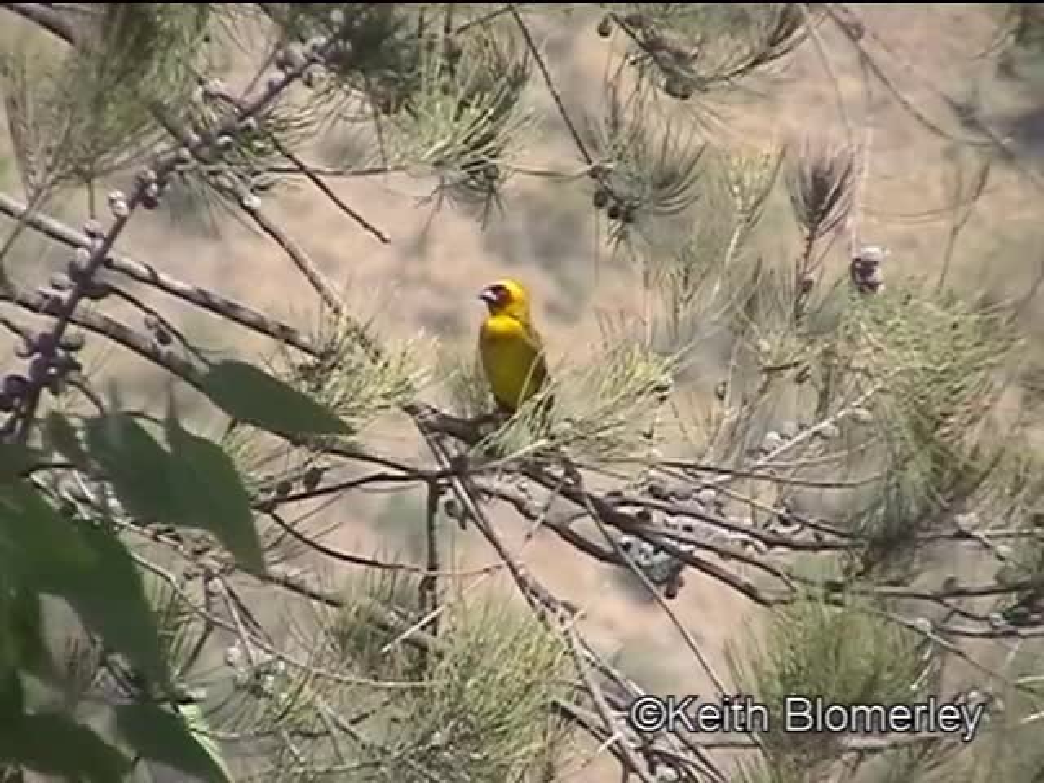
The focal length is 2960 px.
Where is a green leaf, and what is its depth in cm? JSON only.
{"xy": [212, 495], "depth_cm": 160.0}
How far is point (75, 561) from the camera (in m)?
1.565
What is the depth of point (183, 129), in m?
1.639
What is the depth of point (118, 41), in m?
1.472
